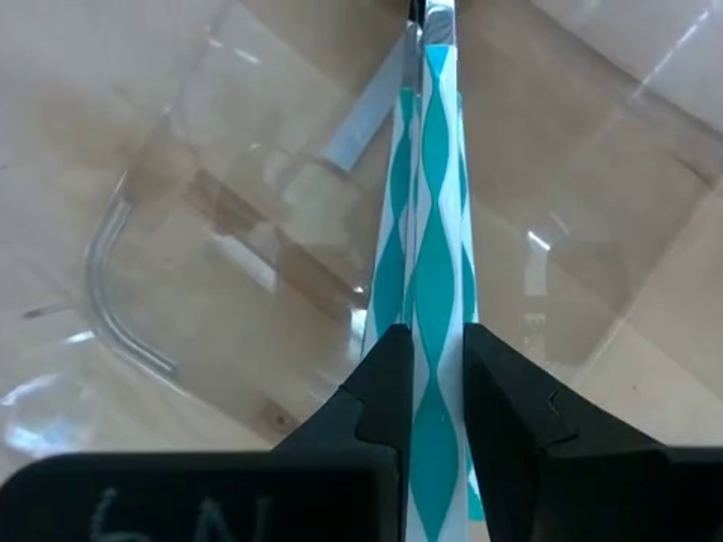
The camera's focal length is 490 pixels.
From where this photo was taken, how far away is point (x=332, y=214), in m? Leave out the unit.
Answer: 0.149
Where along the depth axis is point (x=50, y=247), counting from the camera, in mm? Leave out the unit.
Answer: 165
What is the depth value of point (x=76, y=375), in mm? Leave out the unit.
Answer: 169
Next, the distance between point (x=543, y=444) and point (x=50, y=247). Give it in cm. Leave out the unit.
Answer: 16.4
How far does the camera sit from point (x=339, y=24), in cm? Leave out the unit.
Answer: 14.3
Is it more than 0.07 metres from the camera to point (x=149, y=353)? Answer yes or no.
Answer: yes
